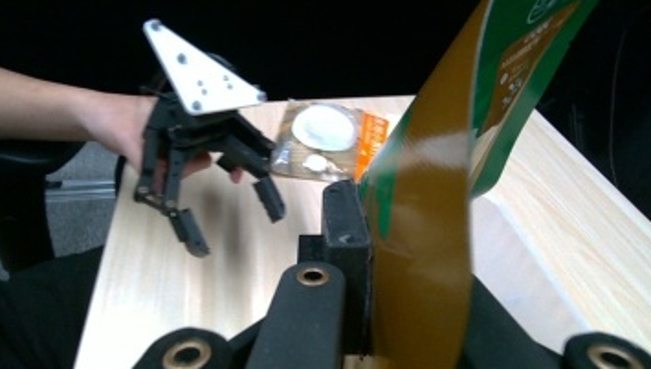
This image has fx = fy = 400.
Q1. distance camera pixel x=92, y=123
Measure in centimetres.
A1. 34.2 cm.

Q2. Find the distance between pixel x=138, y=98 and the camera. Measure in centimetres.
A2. 33.5 cm.

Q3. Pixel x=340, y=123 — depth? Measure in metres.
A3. 0.528 m.

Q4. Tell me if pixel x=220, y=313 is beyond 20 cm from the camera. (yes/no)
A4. Yes.

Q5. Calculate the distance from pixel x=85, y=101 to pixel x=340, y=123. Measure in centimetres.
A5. 29.5 cm.

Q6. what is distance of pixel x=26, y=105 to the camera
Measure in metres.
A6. 0.353 m.

